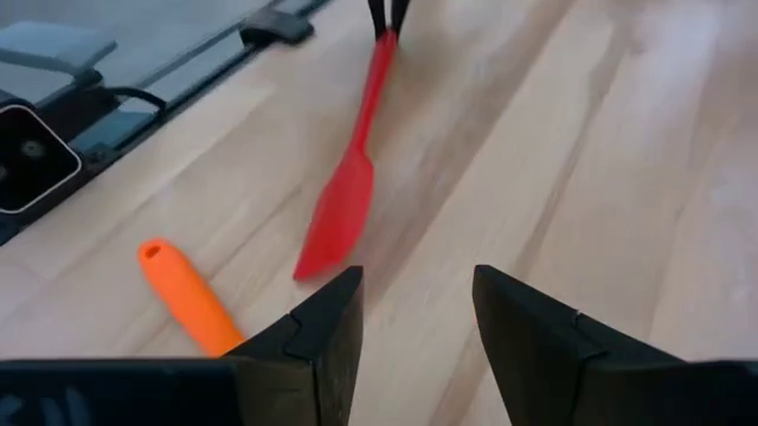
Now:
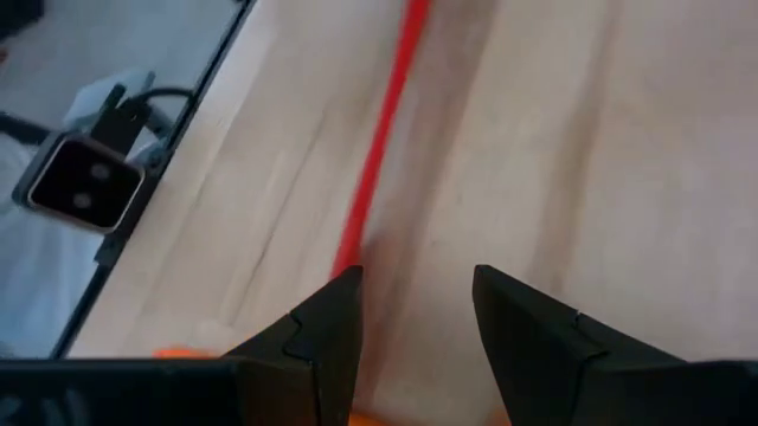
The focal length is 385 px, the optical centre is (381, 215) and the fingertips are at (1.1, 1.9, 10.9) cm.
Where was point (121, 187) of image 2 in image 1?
[47, 172]
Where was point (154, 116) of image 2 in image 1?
[116, 112]
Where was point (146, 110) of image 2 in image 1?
[112, 103]
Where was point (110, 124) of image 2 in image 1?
[68, 105]
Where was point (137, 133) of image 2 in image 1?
[92, 122]
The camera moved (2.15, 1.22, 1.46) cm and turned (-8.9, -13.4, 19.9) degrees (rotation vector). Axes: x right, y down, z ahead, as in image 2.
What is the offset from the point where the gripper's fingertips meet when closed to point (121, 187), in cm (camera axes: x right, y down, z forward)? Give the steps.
In image 1: (47, 172)
Lens distortion: small
Without the rotation = (47, 172) rotated by (8.9, 13.4, -19.9) degrees = (173, 209)
Disparity in x = 173 - 121 = 52 px
Pixels from centre = 173 - 381 = -208 px
Depth = (focal length × move right - pixels from centre × move ahead) / disparity = (385 × 2.15 - (-208) × 1.46) / 52 = (827.75 - (-303.68)) / 52 = 1131.43 / 52 = 21.8 cm
Right of the camera = (x - centre x) × depth / focal length = (121 - 381) × 21.8 / 385 = -14.7 cm
Down from the camera = (y - centre y) × depth / focal length = (187 - 215) × 21.8 / 385 = -1.6 cm
From the fingertips = (right, down, depth) - fingertips = (-14.7, -1.6, 21.8) - (1.1, 1.9, 10.9) = (-15.8, -3.5, 10.9) cm
If I closed now, would that point be between the fingertips? no
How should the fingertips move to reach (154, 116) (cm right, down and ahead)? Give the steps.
In image 1: (116, 112)
Lens distortion: small
Without the rotation = (116, 112) rotated by (8.9, 13.4, -19.9) degrees = (199, 138)
Disparity in x = 199 - 154 = 45 px
Pixels from centre = 199 - 381 = -182 px
Depth = (focal length × move right - pixels from centre × move ahead) / disparity = (385 × 2.15 - (-182) × 1.46) / 45 = (827.75 - (-265.72)) / 45 = 1093.47 / 45 = 24.3 cm
Right of the camera ≈ -14.5 cm
Down from the camera ≈ -6.3 cm
From the fingertips = (right, down, depth) - fingertips = (-14.5, -6.3, 24.3) - (1.1, 1.9, 10.9) = (-15.6, -8.2, 13.4) cm
If I closed now, would that point be between the fingertips? no
